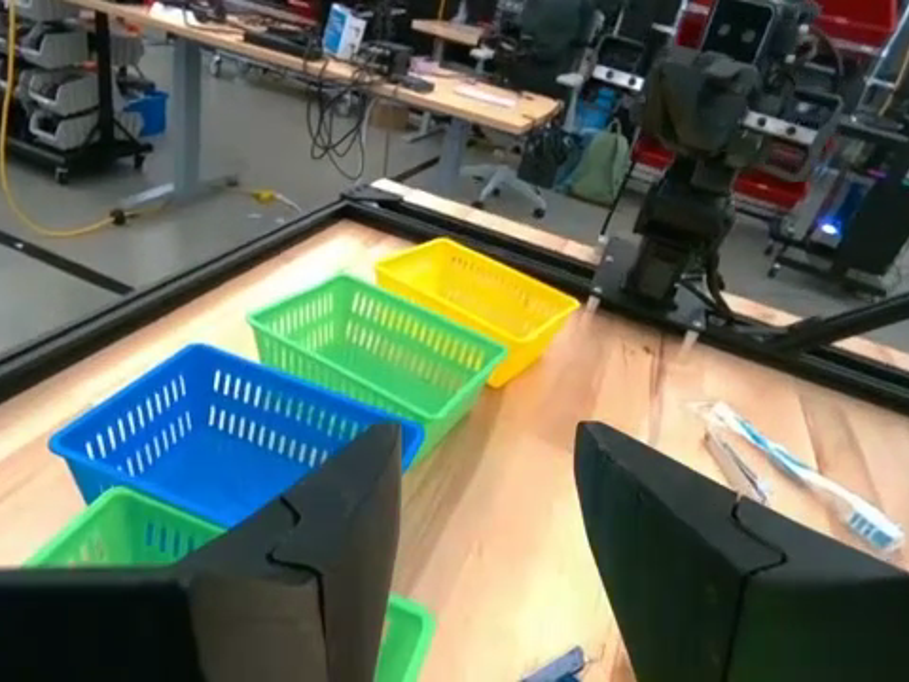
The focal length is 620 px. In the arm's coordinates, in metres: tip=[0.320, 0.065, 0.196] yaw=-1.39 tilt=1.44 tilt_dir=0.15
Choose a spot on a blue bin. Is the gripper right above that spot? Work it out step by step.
Blue bin: pixel (211, 434)
Where the gripper would land: below the image
Offset right in the image ≈ -0.111 m
Offset up in the image ≈ 0.221 m
Image right, in the arm's axes = (cos(yaw), sin(yaw)) = (cos(-1.39), sin(-1.39)) = (0.180, -0.984)
Image up, in the arm's axes = (-sin(yaw), cos(yaw)) = (0.984, 0.180)
Move = offset right × image right + offset up × image up = -0.111 × (0.180, -0.984) + 0.221 × (0.984, 0.180) = (0.197, 0.149) m
New position = tip + move = (0.320, 0.065) + (0.197, 0.149) = (0.517, 0.214) m
Distance to move = √(0.197² + 0.149²) = 0.247 m
Lined up (within 0.02 m)? 0.247 ≥ 0.02, so no
